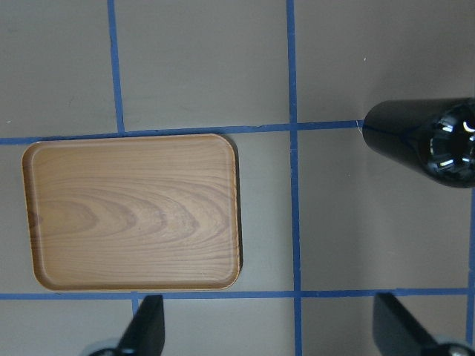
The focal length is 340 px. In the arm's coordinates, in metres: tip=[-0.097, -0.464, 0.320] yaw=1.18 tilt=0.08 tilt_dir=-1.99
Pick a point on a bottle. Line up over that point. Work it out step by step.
Bottle: pixel (427, 135)
Going straight down, the gripper lands at: (266, 195)
Offset right in the picture ≈ 0.132 m
Offset up in the picture ≈ 0.078 m
Picture right, in the arm's axes = (cos(yaw), sin(yaw)) = (cos(1.18), sin(1.18)) = (0.381, 0.925)
Picture up, in the arm's axes = (-sin(yaw), cos(yaw)) = (-0.925, 0.381)
Move = offset right * picture right + offset up * picture up = 0.132 * (0.381, 0.925) + 0.078 * (-0.925, 0.381) = (-0.022, 0.152) m
Goal = tip + move = (-0.097, -0.464) + (-0.022, 0.152) = (-0.119, -0.312) m
Length of the move = sqrt((-0.022)^2 + 0.152^2) = 0.154 m
Lined up already (within 0.02 m)? 0.154 >= 0.02, so no
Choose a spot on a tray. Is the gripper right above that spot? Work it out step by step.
Tray: pixel (132, 214)
Going straight down, the gripper lands at: (266, 195)
Offset right in the picture ≈ -0.196 m
Offset up in the picture ≈ -0.029 m
Picture right, in the arm's axes = (cos(yaw), sin(yaw)) = (cos(1.18), sin(1.18)) = (0.381, 0.925)
Picture up, in the arm's axes = (-sin(yaw), cos(yaw)) = (-0.925, 0.381)
Move = offset right * picture right + offset up * picture up = -0.196 * (0.381, 0.925) + (-0.029) * (-0.925, 0.381) = (-0.048, -0.192) m
Goal = tip + move = (-0.097, -0.464) + (-0.048, -0.192) = (-0.145, -0.656) m
Length of the move = sqrt((-0.048)^2 + (-0.192)^2) = 0.198 m
Lined up (within 0.02 m)? 0.198 >= 0.02, so no
